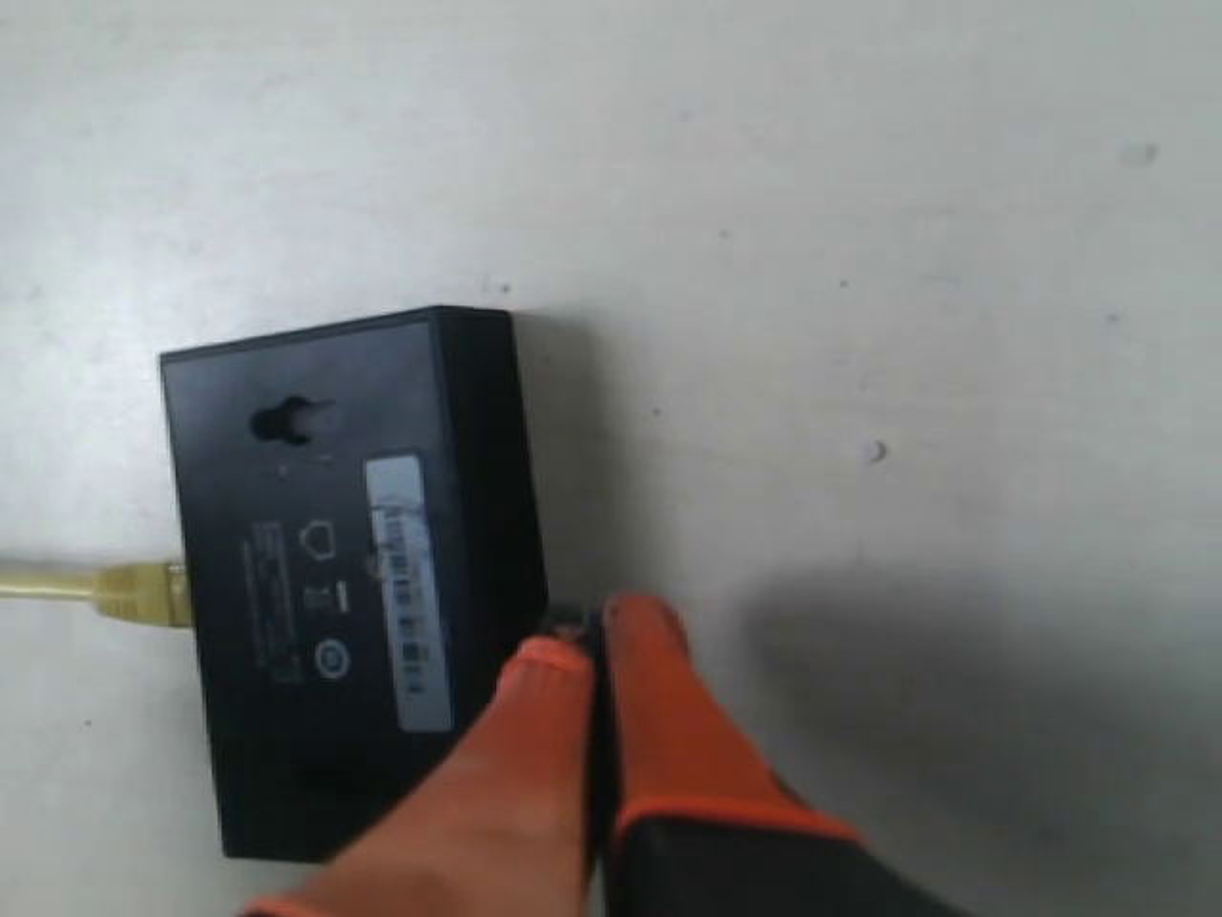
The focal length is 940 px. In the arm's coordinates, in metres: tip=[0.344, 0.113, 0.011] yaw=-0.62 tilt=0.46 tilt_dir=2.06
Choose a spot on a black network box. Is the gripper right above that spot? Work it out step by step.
Black network box: at (354, 457)
Where the gripper would land: (676, 599)
Offset right in the image ≈ -0.043 m
Offset up in the image ≈ 0.022 m
Image right, in the arm's axes = (cos(yaw), sin(yaw)) = (cos(-0.62), sin(-0.62)) = (0.814, -0.581)
Image up, in the arm's axes = (-sin(yaw), cos(yaw)) = (0.581, 0.814)
Move = offset right · image right + offset up · image up = -0.043 · (0.814, -0.581) + 0.022 · (0.581, 0.814) = (-0.022, 0.043) m
Goal = tip + move = (0.344, 0.113) + (-0.022, 0.043) = (0.322, 0.156) m
Length of the move = √((-0.022)² + 0.043²) = 0.048 m
Lined up (within 0.02 m)? 0.048 ≥ 0.02, so no
